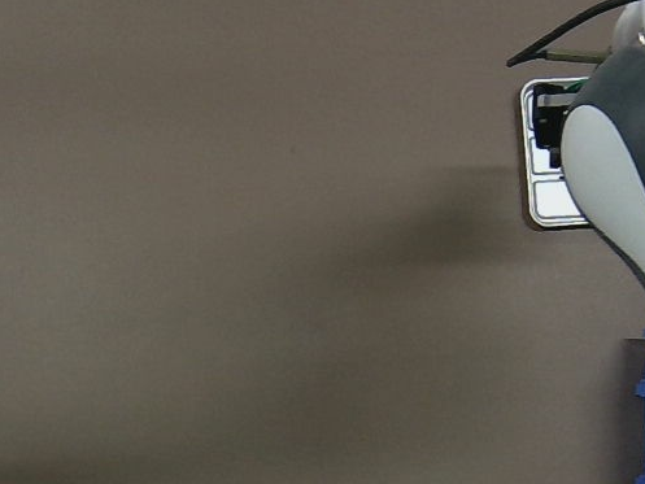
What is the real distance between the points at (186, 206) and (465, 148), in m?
0.28
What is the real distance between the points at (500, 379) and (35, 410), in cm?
44.4
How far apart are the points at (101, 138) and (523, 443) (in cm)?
50.7
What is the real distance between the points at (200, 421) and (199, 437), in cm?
1.6
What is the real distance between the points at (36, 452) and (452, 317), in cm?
41.7
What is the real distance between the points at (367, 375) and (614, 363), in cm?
23.6
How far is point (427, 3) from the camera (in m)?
0.88
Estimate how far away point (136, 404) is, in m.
0.85
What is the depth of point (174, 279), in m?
0.86
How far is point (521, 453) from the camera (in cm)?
84.9
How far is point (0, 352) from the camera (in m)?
0.85
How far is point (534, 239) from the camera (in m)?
0.86
